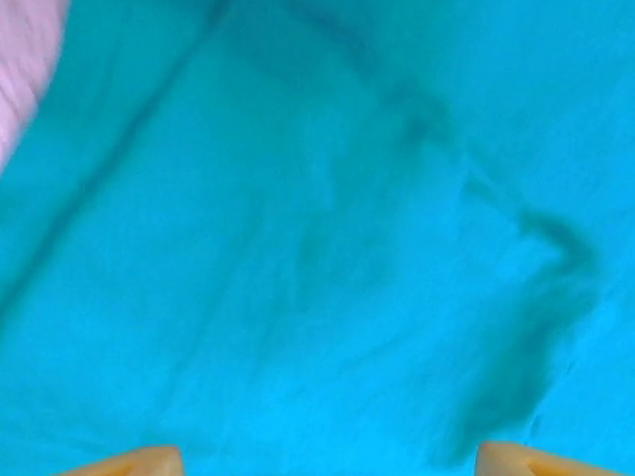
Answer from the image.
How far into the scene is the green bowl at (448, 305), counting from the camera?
I can't see the green bowl here.
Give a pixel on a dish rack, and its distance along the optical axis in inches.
This photo doesn't show any dish rack.
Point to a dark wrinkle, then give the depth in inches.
(524, 333), 8.0 inches
